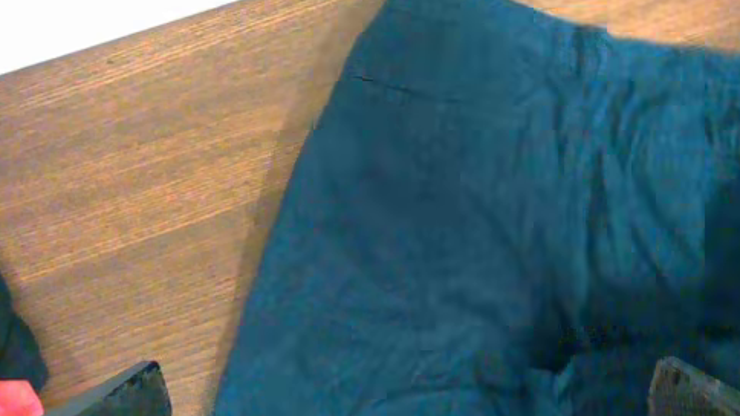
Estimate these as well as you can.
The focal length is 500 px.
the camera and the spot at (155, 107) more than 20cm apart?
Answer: yes
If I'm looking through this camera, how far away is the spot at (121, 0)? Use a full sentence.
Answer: The depth of the spot at (121, 0) is 38.0cm.
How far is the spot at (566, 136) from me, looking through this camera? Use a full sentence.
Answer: The camera is separated from the spot at (566, 136) by 37.3cm.
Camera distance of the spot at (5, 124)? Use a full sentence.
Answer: Looking through the camera, the spot at (5, 124) is about 36.8cm away.
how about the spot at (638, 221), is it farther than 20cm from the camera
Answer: yes
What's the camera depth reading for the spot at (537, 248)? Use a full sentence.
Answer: The camera sees the spot at (537, 248) at a depth of 36.2cm.
